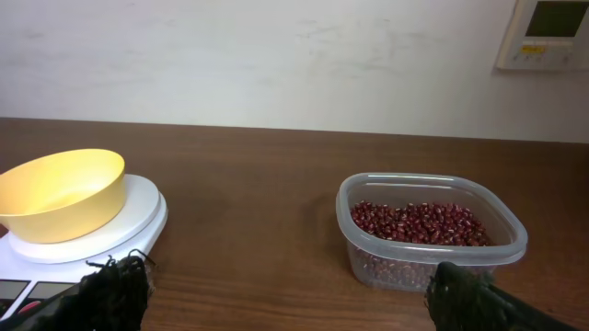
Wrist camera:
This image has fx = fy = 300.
If this photo were rotated 180 degrees, would the pale yellow bowl seen at (62, 191) end up left of centre?
A) yes
B) no
Answer:
B
If this image were displayed normally, would the pale yellow bowl seen at (62, 191) show up on the right or left half?
A) right
B) left
Answer:
B
